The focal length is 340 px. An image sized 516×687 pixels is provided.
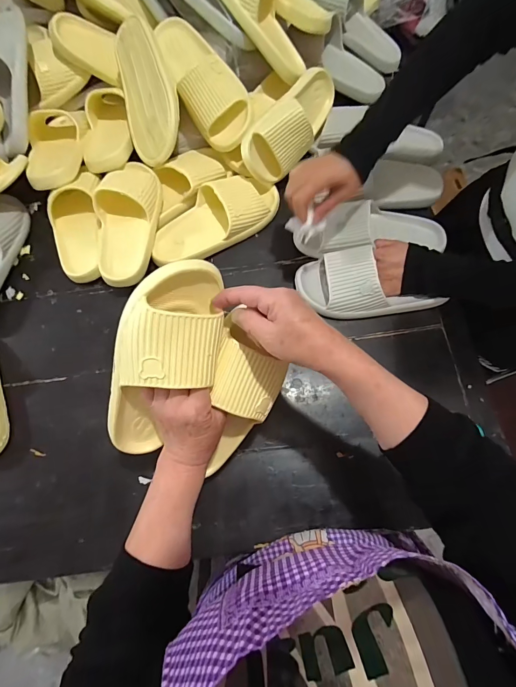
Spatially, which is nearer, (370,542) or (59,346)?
(370,542)

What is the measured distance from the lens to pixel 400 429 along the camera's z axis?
0.308 metres

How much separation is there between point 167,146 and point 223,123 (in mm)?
110

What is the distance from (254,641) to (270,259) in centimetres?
53.4

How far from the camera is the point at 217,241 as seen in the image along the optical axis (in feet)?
1.972

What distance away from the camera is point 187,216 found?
24.16 inches

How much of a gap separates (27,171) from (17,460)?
0.482 meters

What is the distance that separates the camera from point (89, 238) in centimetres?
60.4

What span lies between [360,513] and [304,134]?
0.627 metres

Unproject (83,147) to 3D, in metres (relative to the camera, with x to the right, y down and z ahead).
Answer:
(-0.325, -0.366, 0.629)

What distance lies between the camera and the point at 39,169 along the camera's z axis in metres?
0.596

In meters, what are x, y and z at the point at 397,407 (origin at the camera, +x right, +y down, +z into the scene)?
(0.126, 0.058, 0.305)

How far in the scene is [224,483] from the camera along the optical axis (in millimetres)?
494

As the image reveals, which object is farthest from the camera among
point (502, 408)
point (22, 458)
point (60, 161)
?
point (502, 408)

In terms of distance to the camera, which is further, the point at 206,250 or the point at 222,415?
the point at 206,250

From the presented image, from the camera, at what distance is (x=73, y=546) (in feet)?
1.512

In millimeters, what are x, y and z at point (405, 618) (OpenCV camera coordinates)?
(95, 177, 217)

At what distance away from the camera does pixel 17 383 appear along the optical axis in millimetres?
537

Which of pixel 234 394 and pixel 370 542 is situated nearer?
pixel 234 394

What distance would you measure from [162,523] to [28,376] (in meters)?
0.359

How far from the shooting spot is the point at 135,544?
33.7cm

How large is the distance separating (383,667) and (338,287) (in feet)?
1.480

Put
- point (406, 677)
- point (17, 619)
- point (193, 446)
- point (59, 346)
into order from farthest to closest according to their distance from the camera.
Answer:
point (17, 619) > point (59, 346) > point (193, 446) > point (406, 677)
